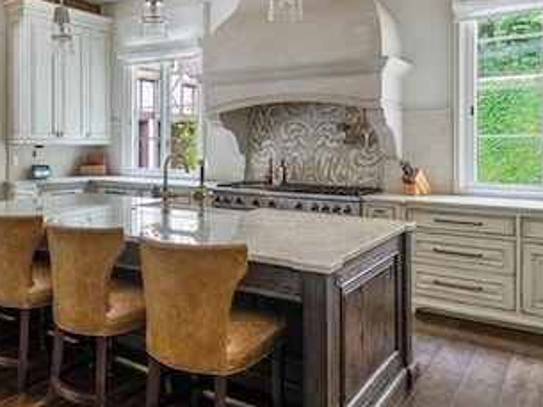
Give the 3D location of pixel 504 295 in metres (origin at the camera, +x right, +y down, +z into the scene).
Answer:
(1.54, 0.60, 3.96)

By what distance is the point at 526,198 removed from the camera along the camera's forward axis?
4336mm

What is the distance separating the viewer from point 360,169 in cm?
486

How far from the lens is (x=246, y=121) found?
5246 mm

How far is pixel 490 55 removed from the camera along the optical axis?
14.5 ft

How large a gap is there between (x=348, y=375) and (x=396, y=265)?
0.75 metres

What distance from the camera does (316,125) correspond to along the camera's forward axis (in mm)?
5001

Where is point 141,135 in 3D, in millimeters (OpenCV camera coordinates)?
(-1603, -831, 6228)

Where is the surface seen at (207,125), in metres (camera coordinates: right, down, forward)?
(-0.71, -0.85, 5.57)

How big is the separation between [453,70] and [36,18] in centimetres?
415

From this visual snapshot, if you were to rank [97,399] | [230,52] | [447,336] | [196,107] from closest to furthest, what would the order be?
[97,399] → [447,336] → [230,52] → [196,107]

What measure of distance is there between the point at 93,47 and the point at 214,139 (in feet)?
6.40

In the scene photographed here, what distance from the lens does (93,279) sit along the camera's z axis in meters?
2.28

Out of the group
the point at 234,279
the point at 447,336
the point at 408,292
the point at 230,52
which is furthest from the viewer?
the point at 230,52

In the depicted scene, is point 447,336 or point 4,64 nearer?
point 447,336

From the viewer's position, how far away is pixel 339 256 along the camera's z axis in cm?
210

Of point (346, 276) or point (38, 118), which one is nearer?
point (346, 276)

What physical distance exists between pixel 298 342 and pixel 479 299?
74.7 inches

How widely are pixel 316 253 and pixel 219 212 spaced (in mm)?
1219

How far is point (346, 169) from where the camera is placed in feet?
16.2

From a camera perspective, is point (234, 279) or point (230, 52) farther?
point (230, 52)

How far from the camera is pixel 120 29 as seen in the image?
19.9 ft

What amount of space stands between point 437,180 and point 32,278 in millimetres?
3275
